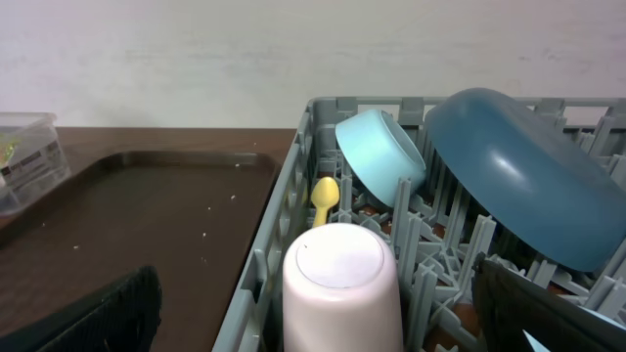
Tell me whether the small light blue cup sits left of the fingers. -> no
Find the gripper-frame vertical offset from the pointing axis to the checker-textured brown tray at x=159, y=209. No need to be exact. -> down by 14 cm
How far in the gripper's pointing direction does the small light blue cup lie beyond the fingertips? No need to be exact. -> 22 cm
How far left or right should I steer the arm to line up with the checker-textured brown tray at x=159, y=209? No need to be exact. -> left by 20 cm
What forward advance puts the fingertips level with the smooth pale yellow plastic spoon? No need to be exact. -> 25 cm
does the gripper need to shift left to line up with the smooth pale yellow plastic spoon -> no
